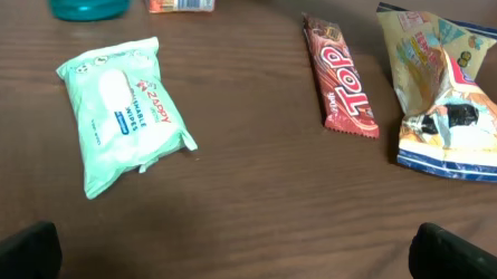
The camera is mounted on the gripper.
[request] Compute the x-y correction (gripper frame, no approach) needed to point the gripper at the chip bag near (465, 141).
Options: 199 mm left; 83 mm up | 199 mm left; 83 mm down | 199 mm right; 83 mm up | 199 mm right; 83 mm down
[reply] 199 mm right; 83 mm down
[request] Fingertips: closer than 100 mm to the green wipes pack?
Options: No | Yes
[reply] No
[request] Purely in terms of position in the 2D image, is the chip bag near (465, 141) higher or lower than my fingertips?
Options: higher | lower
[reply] higher
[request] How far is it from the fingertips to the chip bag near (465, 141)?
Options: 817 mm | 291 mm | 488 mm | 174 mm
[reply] 291 mm
